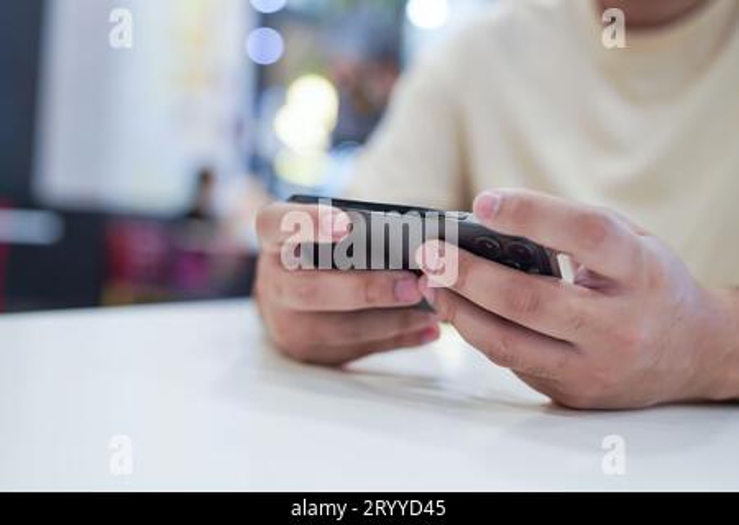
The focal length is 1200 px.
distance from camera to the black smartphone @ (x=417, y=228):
0.666 m
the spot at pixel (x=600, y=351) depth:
0.650 m
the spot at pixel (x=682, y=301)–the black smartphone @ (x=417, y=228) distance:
0.149 m
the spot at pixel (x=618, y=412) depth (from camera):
0.694 m
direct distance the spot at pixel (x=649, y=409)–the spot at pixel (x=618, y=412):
0.022 m
